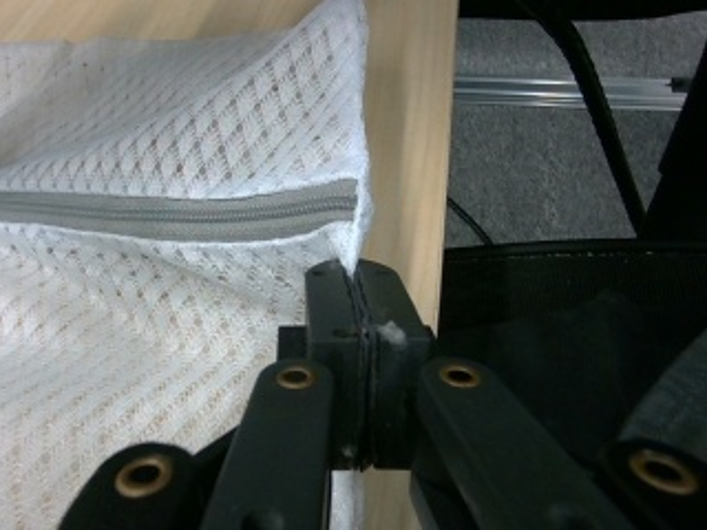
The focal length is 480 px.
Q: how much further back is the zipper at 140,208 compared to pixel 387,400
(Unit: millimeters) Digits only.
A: 59
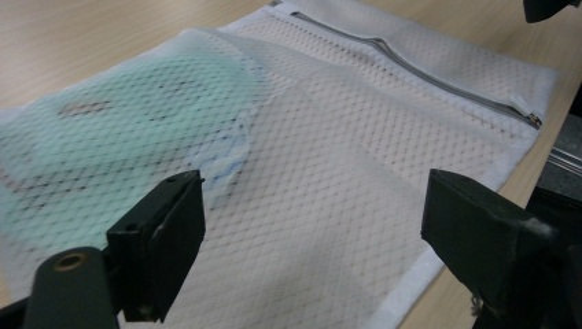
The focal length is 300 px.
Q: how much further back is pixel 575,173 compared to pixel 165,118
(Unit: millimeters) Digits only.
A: 703
